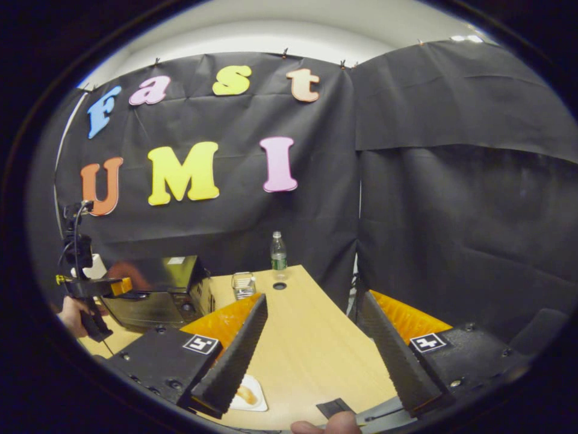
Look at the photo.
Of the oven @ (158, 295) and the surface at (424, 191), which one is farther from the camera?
Of the surface at (424, 191) and the oven @ (158, 295), the one farther from the camera is the surface at (424, 191).

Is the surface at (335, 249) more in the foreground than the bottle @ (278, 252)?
no

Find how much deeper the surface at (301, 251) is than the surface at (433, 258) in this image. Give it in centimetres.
The difference in camera distance, the surface at (301, 251) minus the surface at (433, 258), is 40.1 cm.

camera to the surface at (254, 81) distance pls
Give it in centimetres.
Relative to the camera, the surface at (254, 81) sits at a depth of 78.9 cm.

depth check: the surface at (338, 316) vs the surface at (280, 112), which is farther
Ranking the surface at (338, 316) and the surface at (280, 112) by depth, the farther comes out as the surface at (280, 112).

